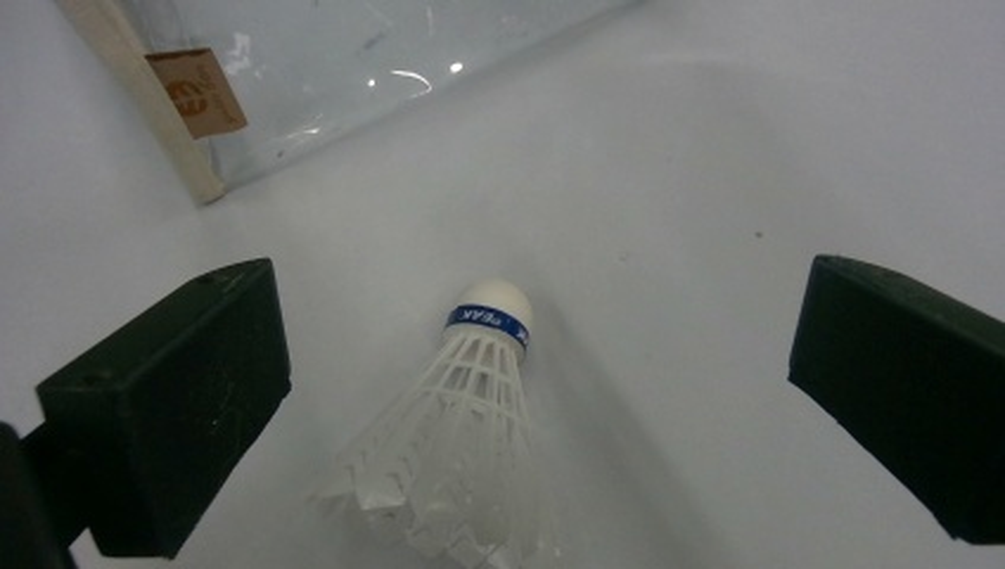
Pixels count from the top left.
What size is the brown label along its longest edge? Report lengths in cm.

2.9

